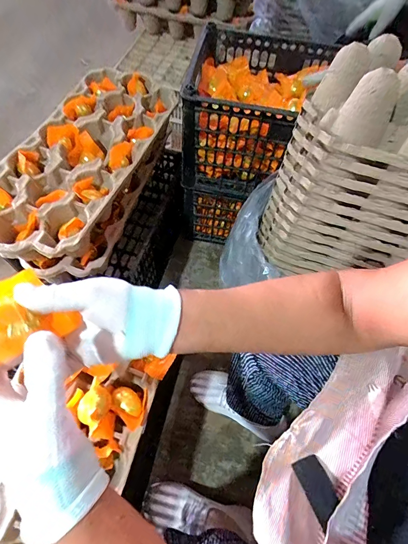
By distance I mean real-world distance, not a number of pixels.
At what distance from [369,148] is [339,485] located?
429mm

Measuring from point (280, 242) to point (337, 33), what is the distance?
50.27 inches

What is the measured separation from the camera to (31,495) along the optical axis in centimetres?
20.1

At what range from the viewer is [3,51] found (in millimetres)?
1197

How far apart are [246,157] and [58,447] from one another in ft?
2.228

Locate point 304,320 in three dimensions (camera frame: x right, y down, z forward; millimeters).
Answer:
(105, 51, 325)

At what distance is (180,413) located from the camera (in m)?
0.764

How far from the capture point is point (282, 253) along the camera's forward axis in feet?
2.044

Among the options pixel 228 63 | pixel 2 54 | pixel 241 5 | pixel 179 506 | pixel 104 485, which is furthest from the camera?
pixel 2 54

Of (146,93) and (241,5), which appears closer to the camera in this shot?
(146,93)

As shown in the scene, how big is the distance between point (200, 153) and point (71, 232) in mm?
364

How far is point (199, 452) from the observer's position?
2.389 ft

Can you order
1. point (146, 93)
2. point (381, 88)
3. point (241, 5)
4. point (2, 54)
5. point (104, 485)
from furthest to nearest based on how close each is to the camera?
1. point (2, 54)
2. point (241, 5)
3. point (146, 93)
4. point (381, 88)
5. point (104, 485)

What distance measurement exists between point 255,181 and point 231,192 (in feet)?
0.232

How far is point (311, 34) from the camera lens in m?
1.316

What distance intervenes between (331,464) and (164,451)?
18.28 inches

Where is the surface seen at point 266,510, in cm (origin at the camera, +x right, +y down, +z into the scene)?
(7.0, 26.5, 34.6)

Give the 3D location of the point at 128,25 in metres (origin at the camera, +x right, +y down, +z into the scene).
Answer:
(-0.271, -0.889, 1.119)

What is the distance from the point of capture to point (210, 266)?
38.75 inches

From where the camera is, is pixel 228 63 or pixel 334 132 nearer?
pixel 334 132

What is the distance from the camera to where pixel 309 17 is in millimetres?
1234

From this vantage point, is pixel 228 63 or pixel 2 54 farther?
pixel 2 54

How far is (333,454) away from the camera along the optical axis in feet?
1.238
